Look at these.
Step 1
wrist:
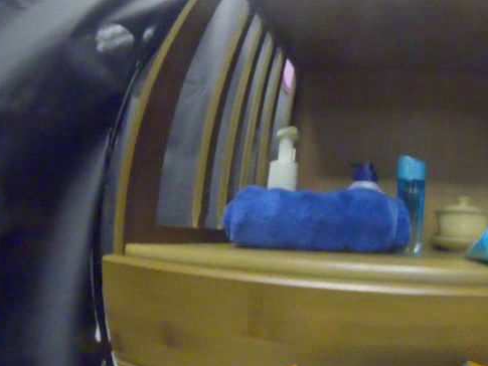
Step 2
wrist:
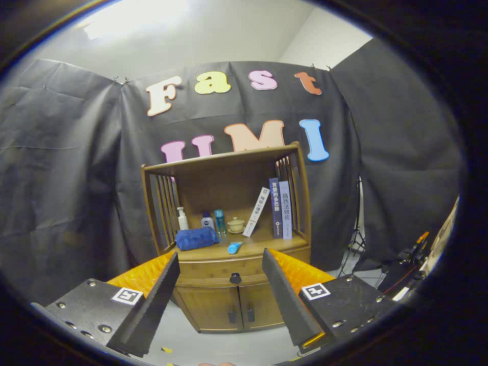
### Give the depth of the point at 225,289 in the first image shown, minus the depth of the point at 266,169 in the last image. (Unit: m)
-0.705 metres

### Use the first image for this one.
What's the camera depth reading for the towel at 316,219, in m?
about 0.273 metres

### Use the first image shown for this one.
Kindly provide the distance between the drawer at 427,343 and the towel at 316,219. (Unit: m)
about 0.164 metres

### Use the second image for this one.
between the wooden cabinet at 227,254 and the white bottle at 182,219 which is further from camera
the white bottle

